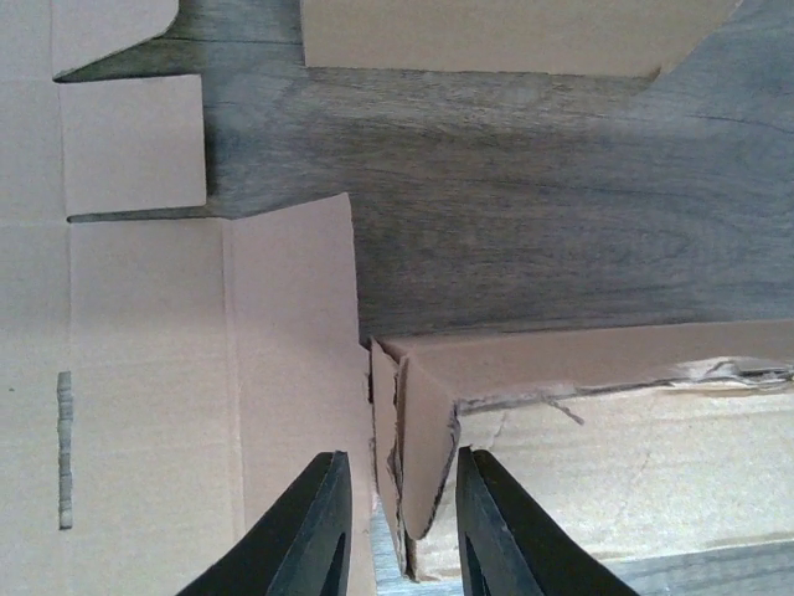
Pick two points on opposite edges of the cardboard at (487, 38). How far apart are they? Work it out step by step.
True size ≈ 18.1 cm
Edges: (303, 38), (704, 38)
Size in the image = 704 - 303 = 401 px
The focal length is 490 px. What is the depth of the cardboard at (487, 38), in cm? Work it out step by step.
Depth = focal length × true size / size in the image = 490 × 18.1 / 401 = 22.1 cm
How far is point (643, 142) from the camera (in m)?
0.247
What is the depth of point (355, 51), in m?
0.215
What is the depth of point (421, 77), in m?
0.233
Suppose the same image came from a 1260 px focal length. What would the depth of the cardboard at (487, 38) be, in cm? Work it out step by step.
Depth = focal length × true size / size in the image = 1260 × 18.1 / 401 = 56.9 cm
